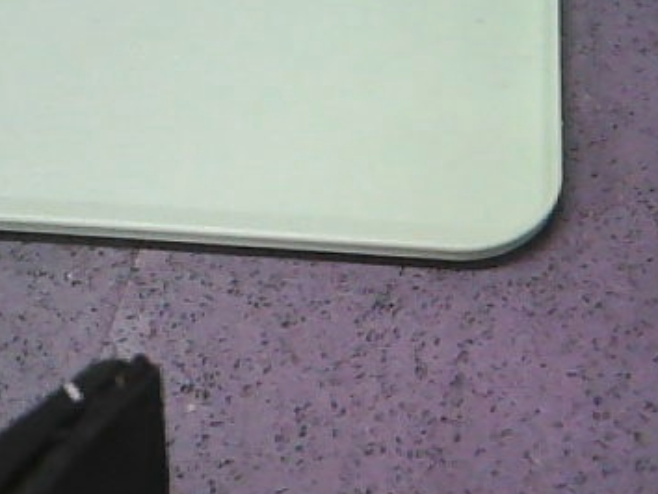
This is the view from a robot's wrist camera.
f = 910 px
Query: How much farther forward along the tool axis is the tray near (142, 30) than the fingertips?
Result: ~11 inches
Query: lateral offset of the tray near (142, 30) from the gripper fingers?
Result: 5 inches left
